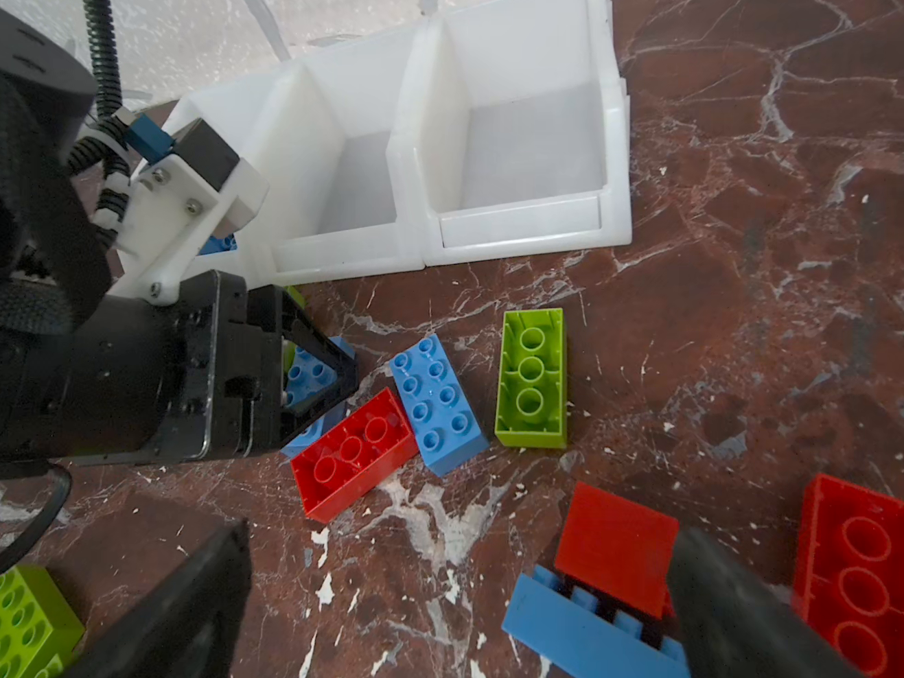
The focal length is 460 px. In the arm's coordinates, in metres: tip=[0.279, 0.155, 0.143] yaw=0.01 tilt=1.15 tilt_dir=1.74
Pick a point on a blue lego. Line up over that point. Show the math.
Blue lego: pixel (444, 424)
Spot straight below the gripper: (542, 603)
Error right in the image ≈ -0.042 m
Error up in the image ≈ 0.074 m
Image right, in the arm's axes = (cos(yaw), sin(yaw)) = (cos(0.01), sin(0.01)) = (1.000, 0.010)
Image up, in the arm's axes = (-sin(yaw), cos(yaw)) = (-0.010, 1.000)
Move = error right × image right + error up × image up = -0.042 × (1.000, 0.010) + 0.074 × (-0.010, 1.000) = (-0.043, 0.074) m
Goal = tip + move = (0.279, 0.155) + (-0.043, 0.074) = (0.236, 0.229) m
Distance to move = √((-0.043)² + 0.074²) = 0.086 m
Lined up to begin with (within 0.02 m)? 0.086 ≥ 0.02, so no
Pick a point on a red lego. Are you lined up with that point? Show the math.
Red lego: pixel (865, 535)
Spot straight below the gripper: (542, 603)
Error right in the image ≈ 0.113 m
Error up in the image ≈ 0.016 m
Image right, in the arm's axes = (cos(yaw), sin(yaw)) = (cos(0.01), sin(0.01)) = (1.000, 0.010)
Image up, in the arm's axes = (-sin(yaw), cos(yaw)) = (-0.010, 1.000)
Move = error right × image right + error up × image up = 0.113 × (1.000, 0.010) + 0.016 × (-0.010, 1.000) = (0.113, 0.017) m
Goal = tip + move = (0.279, 0.155) + (0.113, 0.017) = (0.392, 0.172) m
Distance to move = √(0.113² + 0.017²) = 0.114 m
Lined up (within 0.02 m)? 0.114 ≥ 0.02, so no
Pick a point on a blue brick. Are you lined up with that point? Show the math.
Blue brick: pixel (311, 375)
Spot straight below the gripper: (542, 603)
Error right in the image ≈ -0.113 m
Error up in the image ≈ 0.103 m
Image right, in the arm's axes = (cos(yaw), sin(yaw)) = (cos(0.01), sin(0.01)) = (1.000, 0.010)
Image up, in the arm's axes = (-sin(yaw), cos(yaw)) = (-0.010, 1.000)
Move = error right × image right + error up × image up = -0.113 × (1.000, 0.010) + 0.103 × (-0.010, 1.000) = (-0.114, 0.102) m
Goal = tip + move = (0.279, 0.155) + (-0.114, 0.102) = (0.165, 0.257) m
Distance to move = √((-0.114)² + 0.102²) = 0.153 m
Lined up (within 0.02 m)? 0.153 ≥ 0.02, so no
